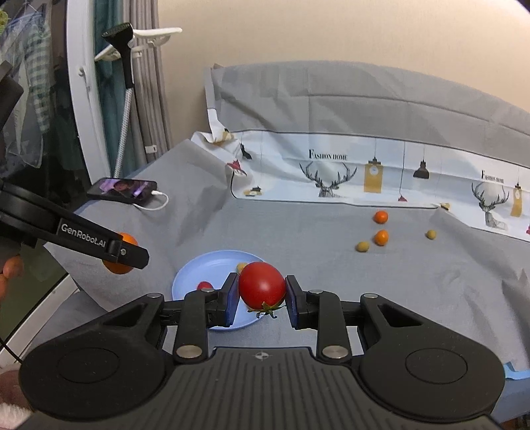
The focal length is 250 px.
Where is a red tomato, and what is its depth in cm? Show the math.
Location: (262, 284)
Endpoints: (256, 312), (266, 263)
Size in the image = √((266 - 256)² + (312 - 263)²) = 50 px
Actual size ≈ 2.7 cm
Distance = focal length × actual size / size in the image = 250 × 2.7 / 50 = 13.5 cm
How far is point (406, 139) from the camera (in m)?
0.657
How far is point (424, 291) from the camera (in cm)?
42.9
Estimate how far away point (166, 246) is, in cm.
48.4
